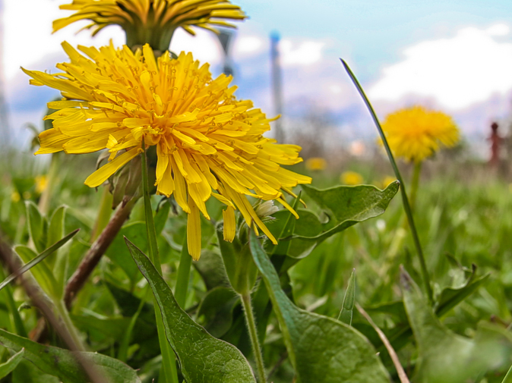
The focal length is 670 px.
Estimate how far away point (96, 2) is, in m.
0.120
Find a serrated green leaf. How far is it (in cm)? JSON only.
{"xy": [78, 376], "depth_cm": 9.0}
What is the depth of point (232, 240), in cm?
9.0
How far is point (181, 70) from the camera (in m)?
0.100
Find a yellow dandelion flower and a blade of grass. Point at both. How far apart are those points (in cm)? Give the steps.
Yellow dandelion flower: at (172, 127), depth ≈ 9.6 cm
Blade of grass: at (156, 262), depth ≈ 8.7 cm
Gap across the image ≈ 1.8 cm
Depth gap = 9.6 - 8.7 = 0.9 cm
Distance = sqrt(gap across the image^2 + depth gap^2) = sqrt(1.8^2 + 0.9^2) = 2.0 cm
